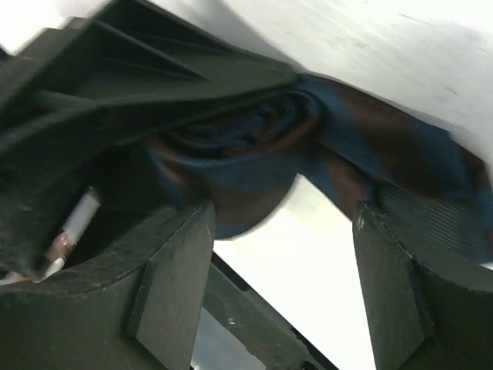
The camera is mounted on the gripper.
### In this wrist-cam shot, is the fabric near (327,134) on the left or the right side of the fingers?
Easy: right.

### fingertips to the fabric near (327,134), forward component along the tool axis only?
Approximately 4 cm.

